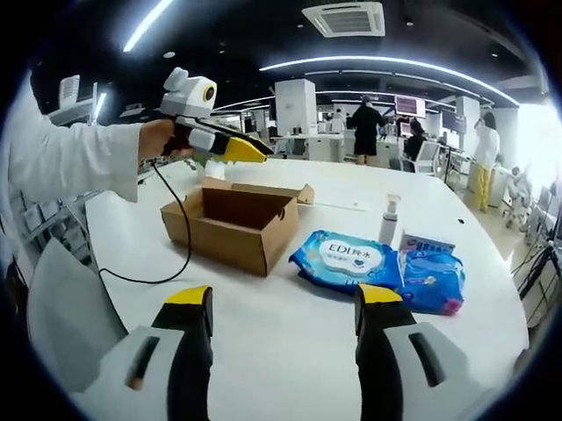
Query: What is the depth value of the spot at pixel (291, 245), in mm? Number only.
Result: 387
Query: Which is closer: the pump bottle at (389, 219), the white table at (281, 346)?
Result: white table
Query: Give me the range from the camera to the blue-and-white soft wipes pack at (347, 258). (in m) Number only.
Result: 0.282
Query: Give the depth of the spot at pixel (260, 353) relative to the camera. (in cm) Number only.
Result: 17.8
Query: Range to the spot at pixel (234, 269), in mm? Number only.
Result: 326
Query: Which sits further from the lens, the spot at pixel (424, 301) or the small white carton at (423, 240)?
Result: small white carton at (423, 240)
